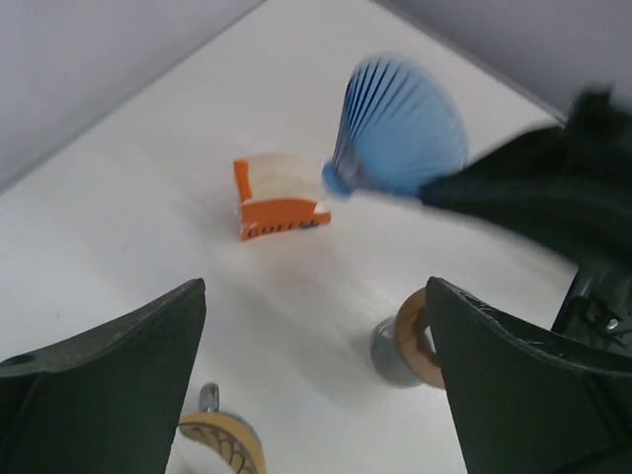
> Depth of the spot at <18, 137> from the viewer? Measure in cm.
48.5 centimeters.
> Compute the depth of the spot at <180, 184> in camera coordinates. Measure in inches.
21.5 inches.
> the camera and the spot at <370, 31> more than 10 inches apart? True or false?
True.
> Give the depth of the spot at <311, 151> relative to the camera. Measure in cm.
59.6 centimeters.
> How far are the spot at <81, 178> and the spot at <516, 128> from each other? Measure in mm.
702 millimeters.
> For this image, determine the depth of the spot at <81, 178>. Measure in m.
0.529 meters.
